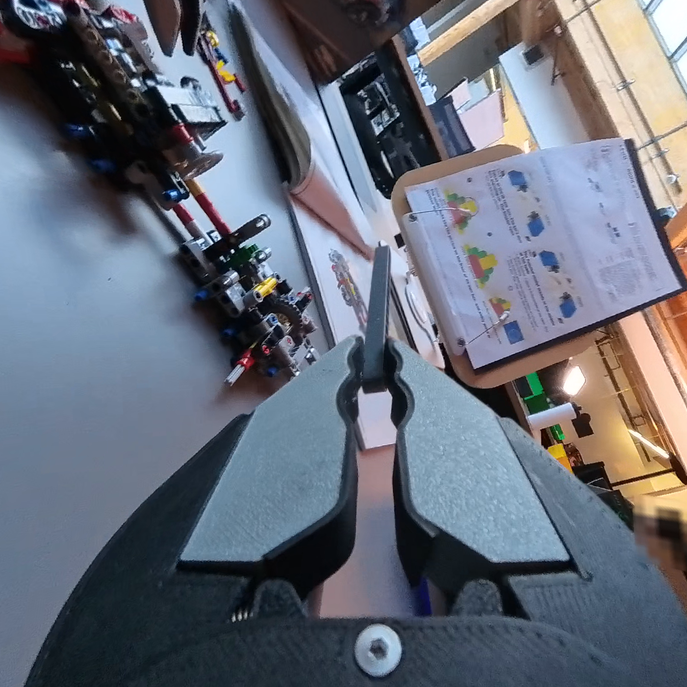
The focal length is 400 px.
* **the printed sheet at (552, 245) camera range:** 0.594 m
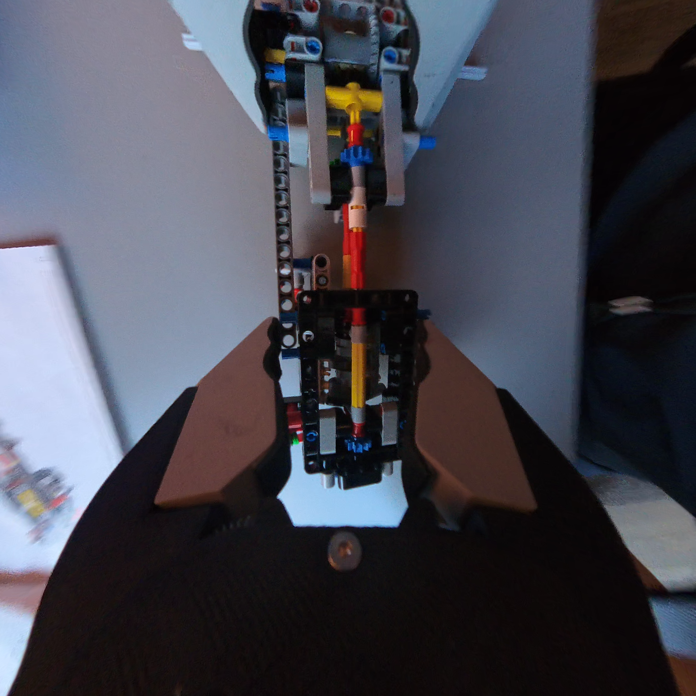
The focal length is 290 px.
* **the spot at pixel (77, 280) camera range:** 0.179 m
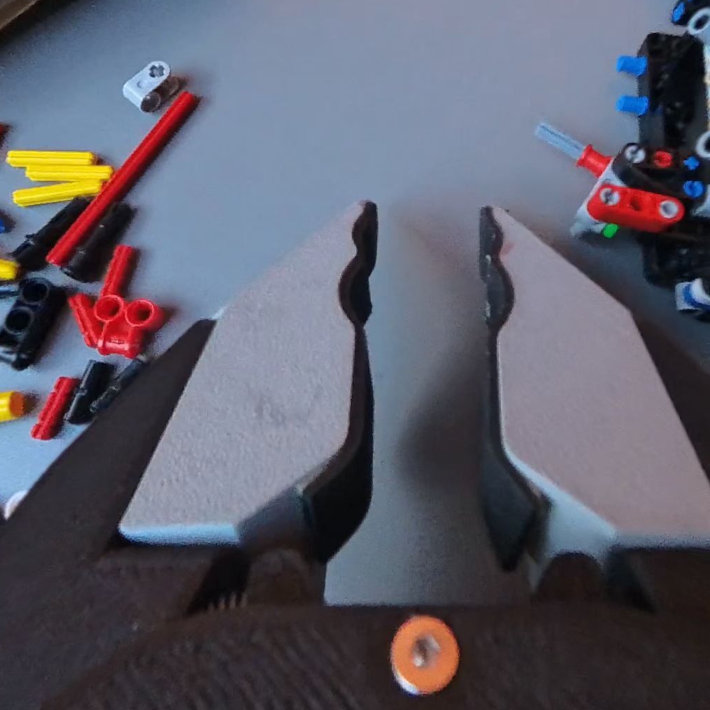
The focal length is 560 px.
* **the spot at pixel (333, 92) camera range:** 0.174 m
